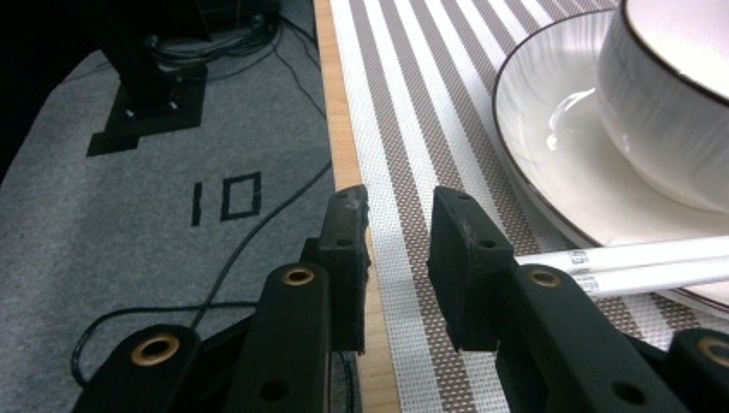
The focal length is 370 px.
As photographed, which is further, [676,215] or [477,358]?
[676,215]

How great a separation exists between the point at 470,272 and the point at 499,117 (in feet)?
0.357

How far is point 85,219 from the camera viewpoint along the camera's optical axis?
1001 millimetres

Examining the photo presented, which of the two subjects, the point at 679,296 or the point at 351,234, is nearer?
the point at 351,234

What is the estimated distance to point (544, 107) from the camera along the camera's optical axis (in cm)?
19.3

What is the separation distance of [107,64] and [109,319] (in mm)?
1056

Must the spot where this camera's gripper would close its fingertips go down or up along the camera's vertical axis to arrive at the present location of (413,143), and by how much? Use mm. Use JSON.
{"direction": "up", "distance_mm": 42}

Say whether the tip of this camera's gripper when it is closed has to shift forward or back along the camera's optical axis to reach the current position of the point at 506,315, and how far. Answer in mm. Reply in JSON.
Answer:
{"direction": "back", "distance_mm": 42}

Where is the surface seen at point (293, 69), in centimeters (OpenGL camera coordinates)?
(-25.0, 48.2, -130.6)

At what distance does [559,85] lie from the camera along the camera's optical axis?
0.656 feet

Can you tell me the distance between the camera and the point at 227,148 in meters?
1.113

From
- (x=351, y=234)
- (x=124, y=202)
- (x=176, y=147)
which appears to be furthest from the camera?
(x=176, y=147)

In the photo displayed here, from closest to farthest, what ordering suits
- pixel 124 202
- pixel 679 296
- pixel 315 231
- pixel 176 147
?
pixel 679 296, pixel 315 231, pixel 124 202, pixel 176 147

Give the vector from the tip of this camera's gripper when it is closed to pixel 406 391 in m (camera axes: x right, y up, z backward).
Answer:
(0.005, -0.058, -0.020)

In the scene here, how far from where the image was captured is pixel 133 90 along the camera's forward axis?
3.733 feet

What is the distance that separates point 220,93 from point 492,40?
1195 millimetres

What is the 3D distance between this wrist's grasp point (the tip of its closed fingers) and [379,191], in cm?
7.2

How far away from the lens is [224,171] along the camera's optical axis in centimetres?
106.5

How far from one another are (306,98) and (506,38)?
103.2 centimetres

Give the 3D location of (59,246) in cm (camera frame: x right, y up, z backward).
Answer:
(-79.0, -10.2, -95.8)

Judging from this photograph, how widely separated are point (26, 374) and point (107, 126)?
0.758 meters

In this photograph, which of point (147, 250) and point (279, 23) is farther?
point (279, 23)

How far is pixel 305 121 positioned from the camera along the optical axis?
3.789 ft

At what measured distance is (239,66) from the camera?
1.341 meters

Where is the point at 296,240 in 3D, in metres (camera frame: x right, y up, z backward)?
(-0.168, -0.081, -0.925)

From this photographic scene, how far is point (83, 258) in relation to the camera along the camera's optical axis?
0.933 meters

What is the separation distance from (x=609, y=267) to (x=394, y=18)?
0.750 feet
